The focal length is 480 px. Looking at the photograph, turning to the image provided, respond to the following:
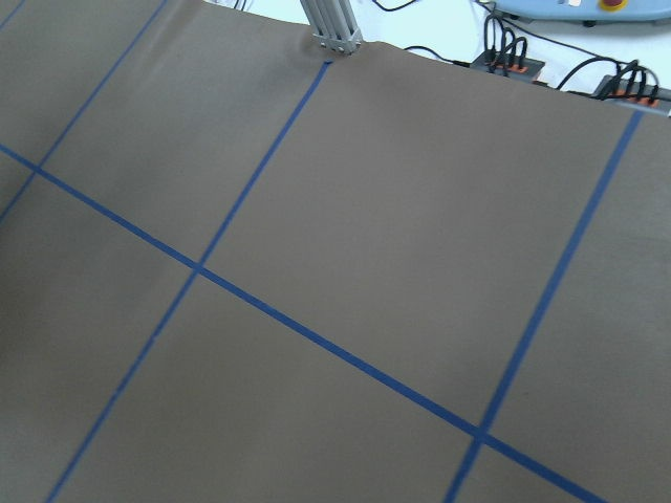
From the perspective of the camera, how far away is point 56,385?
2.089 ft

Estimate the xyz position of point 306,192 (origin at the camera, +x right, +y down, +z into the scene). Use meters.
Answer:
(-0.038, -0.075, 0.633)

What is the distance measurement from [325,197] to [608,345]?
35.5cm

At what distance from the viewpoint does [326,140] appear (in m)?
0.655

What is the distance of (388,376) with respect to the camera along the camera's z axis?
51.4cm

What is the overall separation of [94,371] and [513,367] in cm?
51.1

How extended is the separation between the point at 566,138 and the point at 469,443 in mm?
354

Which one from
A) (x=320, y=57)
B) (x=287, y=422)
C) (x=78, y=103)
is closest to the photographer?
(x=287, y=422)

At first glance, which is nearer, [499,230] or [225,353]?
[499,230]

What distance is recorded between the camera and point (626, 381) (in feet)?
1.465

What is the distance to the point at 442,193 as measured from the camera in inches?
22.62

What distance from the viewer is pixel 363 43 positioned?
2.293 feet

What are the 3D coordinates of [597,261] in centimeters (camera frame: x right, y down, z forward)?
(26.7, 1.2, 49.4)

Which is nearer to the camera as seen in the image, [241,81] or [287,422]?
[287,422]

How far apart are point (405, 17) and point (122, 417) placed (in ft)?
2.469

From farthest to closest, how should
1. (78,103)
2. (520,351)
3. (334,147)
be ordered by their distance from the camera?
(78,103)
(334,147)
(520,351)

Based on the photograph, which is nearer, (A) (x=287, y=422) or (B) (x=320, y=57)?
(A) (x=287, y=422)

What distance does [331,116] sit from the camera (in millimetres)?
668

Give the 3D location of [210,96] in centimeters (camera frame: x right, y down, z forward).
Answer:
(-19.6, -23.9, 75.5)

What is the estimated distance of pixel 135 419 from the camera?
58.2 centimetres

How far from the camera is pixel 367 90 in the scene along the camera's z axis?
666 mm

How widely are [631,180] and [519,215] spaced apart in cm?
11.9

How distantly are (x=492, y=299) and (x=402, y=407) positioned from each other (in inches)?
5.79
